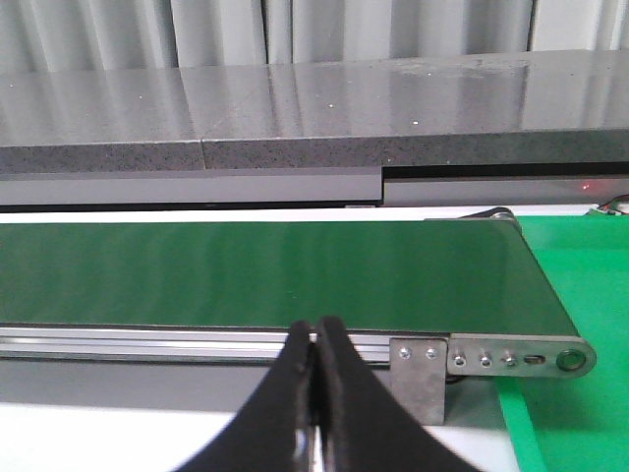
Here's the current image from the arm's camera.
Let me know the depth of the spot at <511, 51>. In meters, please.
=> Estimated at 1.093 meters.
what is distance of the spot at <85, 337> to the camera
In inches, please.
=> That's 12.5 inches.
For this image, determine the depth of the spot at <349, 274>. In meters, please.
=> The depth is 0.355 meters.
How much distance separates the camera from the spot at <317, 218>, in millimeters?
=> 600 millimeters.
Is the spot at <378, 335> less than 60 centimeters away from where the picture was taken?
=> yes
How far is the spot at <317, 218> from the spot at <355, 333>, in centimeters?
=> approx 31.4 centimeters
